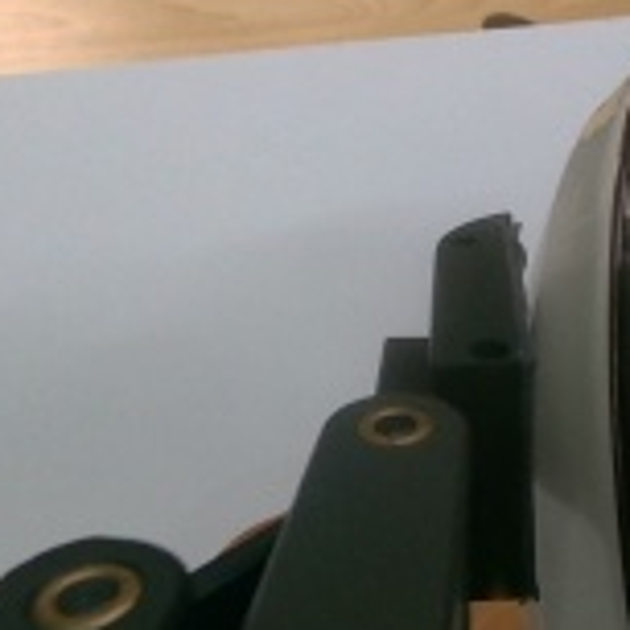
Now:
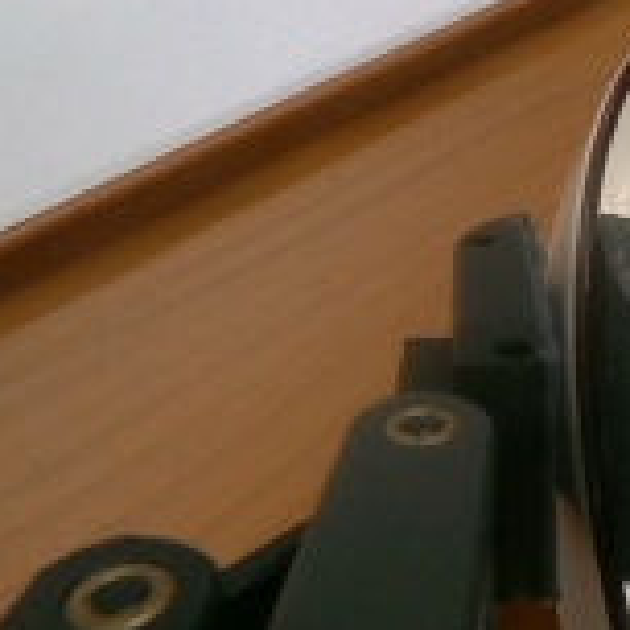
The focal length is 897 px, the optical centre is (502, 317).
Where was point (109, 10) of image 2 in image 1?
hidden
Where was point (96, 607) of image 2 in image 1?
on the gripper
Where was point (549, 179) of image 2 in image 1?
out of view
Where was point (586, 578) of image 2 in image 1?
on the gripper
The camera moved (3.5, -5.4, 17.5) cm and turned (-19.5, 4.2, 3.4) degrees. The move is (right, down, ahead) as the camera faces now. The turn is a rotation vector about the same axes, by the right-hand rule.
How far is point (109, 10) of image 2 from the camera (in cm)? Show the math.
Match in image 1: hidden, so can't triangulate
Depth: about 16.3 cm
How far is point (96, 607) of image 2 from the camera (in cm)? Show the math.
Match in image 1: it moves with the camera, so can't triangulate
Depth: about 6.1 cm
